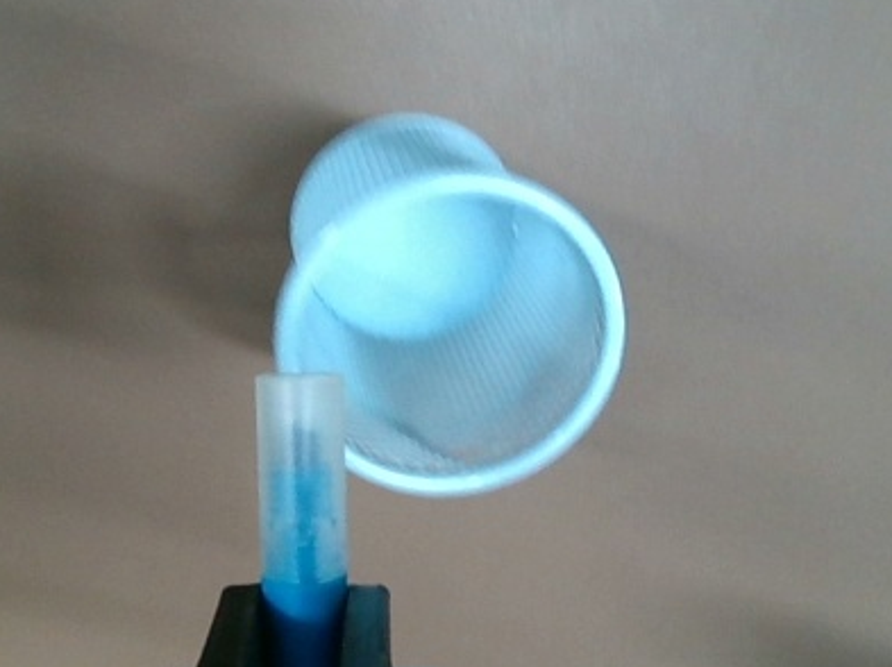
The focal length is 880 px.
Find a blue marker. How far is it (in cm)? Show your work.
Pixel: (298, 407)
Opposite edges: (270, 615), (340, 613)
Size in pixels = √((340 - 270)² + (615 - 613)²) = 70 px
Real size ≈ 1.2 cm
Depth = focal length · real size / size in pixels = 880 · 1.2 / 70 = 15.1 cm
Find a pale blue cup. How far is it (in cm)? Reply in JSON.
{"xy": [450, 286], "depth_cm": 31.2}
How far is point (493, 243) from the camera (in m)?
0.306
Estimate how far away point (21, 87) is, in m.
0.285
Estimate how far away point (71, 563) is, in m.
0.351
